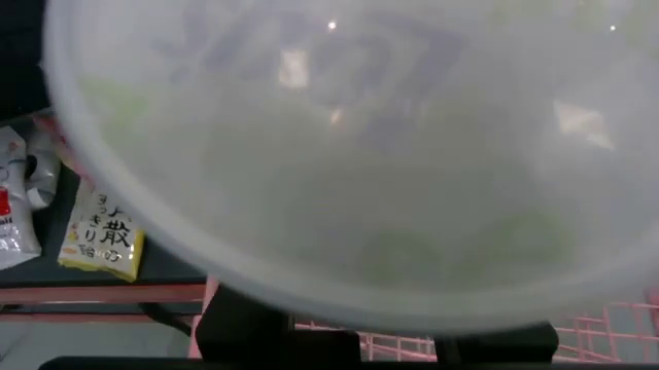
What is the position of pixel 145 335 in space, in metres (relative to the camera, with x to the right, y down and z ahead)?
(-0.509, 0.425, 0.942)

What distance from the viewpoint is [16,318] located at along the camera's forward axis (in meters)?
0.97

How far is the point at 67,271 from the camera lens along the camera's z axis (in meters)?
0.48

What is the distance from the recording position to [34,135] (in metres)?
0.53

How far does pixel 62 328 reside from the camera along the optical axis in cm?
99.6

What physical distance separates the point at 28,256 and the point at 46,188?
0.337 ft

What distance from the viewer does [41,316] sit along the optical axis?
938 mm

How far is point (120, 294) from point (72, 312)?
0.64m

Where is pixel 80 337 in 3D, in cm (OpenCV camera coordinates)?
(-71.8, 44.8, 98.0)

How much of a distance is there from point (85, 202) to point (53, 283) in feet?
0.41

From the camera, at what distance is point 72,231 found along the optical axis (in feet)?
1.54

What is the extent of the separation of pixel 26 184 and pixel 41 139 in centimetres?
7.9

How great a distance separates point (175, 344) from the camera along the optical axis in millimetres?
909

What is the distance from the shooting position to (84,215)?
18.57 inches

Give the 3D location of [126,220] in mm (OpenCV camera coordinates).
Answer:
(-276, 49, 462)

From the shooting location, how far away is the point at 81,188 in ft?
1.60

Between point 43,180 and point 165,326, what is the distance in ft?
1.86
